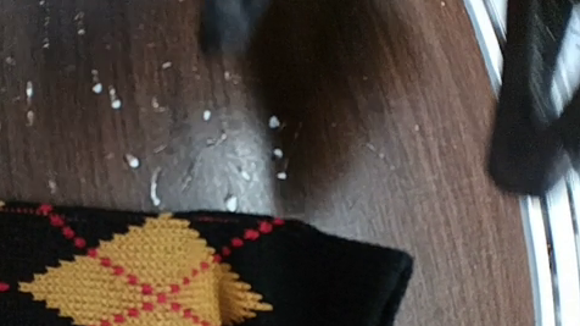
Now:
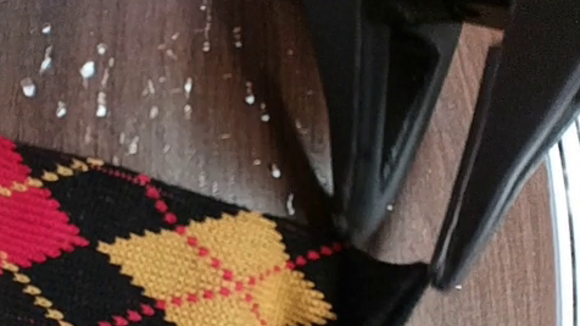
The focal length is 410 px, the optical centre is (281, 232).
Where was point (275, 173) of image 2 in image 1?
[133, 163]
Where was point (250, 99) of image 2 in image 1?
[97, 88]
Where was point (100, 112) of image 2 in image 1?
out of view
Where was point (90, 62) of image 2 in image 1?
out of view
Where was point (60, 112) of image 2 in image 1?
out of view
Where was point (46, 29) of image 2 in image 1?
out of view
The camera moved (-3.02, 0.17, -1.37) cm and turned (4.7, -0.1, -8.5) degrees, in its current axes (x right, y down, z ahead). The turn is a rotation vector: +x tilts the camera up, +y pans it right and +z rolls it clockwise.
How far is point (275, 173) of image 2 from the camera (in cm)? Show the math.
In image 1: (133, 163)
Lens distortion: too large to triangulate
Depth by eye ≈ 10.4 cm
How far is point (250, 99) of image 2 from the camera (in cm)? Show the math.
In image 1: (97, 88)
Lens distortion: too large to triangulate
Depth by eye ≈ 10.3 cm
